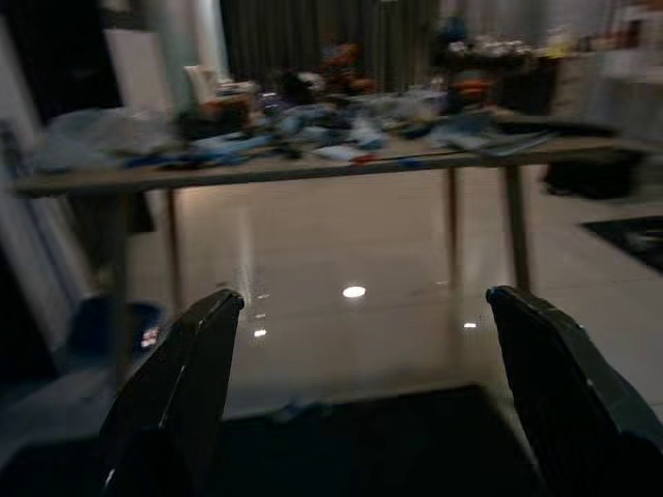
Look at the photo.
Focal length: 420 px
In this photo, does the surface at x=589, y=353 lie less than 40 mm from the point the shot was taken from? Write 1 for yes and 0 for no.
0
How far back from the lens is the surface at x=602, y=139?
883 mm
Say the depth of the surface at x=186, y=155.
884 mm
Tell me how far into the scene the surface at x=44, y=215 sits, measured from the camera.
1332 mm
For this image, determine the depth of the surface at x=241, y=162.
842 mm
